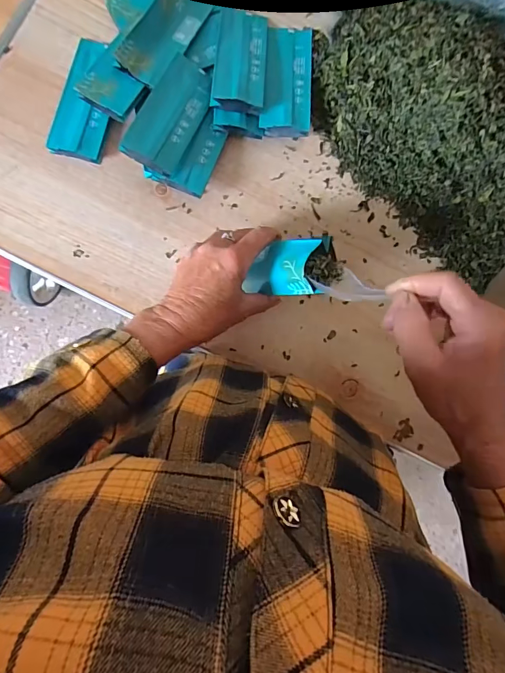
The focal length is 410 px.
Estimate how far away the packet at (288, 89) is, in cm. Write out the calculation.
Edges: (290, 30), (283, 136)
True size ≈ 11.7 cm
Size in pixels = √((290 - 283)² + (136 - 30)²) = 106 px
Depth = focal length · true size / size in pixels = 410 · 11.7 / 106 = 45.3 cm
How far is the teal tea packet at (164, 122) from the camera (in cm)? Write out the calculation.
Edges: (201, 69), (141, 164)
True size ≈ 11.6 cm
Size in pixels = √((201 - 141)² + (164 - 69)²) = 112 px
Depth = focal length · true size / size in pixels = 410 · 11.6 / 112 = 42.5 cm
